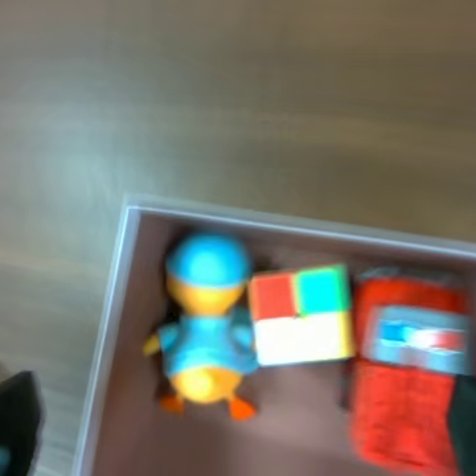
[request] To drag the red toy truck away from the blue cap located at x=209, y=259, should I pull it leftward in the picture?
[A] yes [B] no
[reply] B
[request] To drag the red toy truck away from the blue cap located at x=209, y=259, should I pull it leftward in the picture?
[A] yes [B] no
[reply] B
